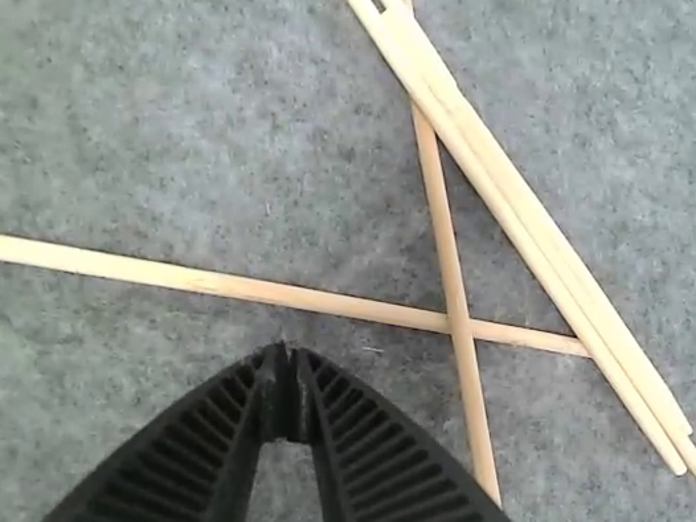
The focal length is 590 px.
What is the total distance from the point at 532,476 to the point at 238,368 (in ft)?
0.350

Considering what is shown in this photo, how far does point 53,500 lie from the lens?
129 mm

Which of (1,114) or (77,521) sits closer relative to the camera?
(77,521)

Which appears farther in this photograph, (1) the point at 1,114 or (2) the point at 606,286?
(2) the point at 606,286

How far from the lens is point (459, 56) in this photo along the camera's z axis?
0.647 ft

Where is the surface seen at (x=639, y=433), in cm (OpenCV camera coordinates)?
(9.7, 5.7, 20.0)

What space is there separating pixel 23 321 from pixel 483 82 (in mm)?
153

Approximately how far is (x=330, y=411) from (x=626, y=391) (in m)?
0.124

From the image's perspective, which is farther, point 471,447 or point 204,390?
point 471,447

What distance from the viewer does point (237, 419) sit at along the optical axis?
0.110 metres

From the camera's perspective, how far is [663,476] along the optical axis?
0.201 metres

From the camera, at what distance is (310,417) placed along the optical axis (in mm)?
117

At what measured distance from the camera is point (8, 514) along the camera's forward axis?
12.5cm

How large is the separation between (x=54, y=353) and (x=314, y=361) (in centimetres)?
5.9

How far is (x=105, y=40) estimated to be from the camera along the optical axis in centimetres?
15.3

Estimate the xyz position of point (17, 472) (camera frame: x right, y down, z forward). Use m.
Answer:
(-0.071, 0.046, 0.127)

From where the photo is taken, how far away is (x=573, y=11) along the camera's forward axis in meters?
0.224

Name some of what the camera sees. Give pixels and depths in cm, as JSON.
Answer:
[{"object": "single wooden chopstick", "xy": [257, 290], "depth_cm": 15.4}]
